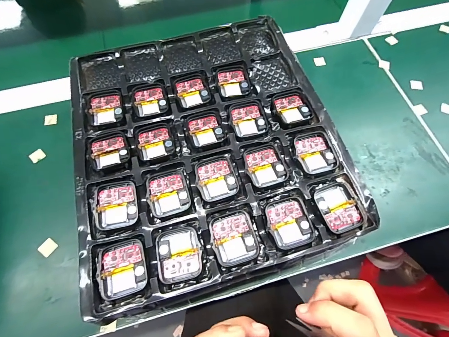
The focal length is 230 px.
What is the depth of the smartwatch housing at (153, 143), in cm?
24.2
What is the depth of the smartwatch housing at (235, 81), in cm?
27.4
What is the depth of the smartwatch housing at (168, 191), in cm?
22.1
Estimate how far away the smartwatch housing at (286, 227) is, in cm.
20.9
